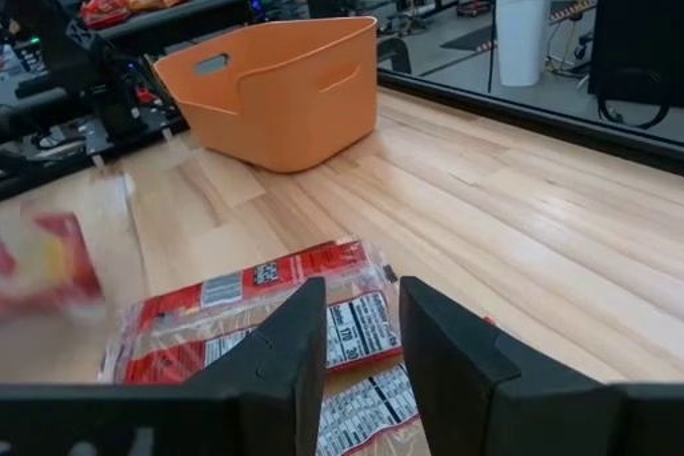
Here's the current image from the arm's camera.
From the hand's current position, the red popcorn bag at (x=38, y=274) is to the left.
From the hand's current position, the basket at (x=271, y=87) is to the left.
Looking down the gripper's axis, the fingertips are behind the red popcorn bag at (x=38, y=274) by 17.1 centimeters.
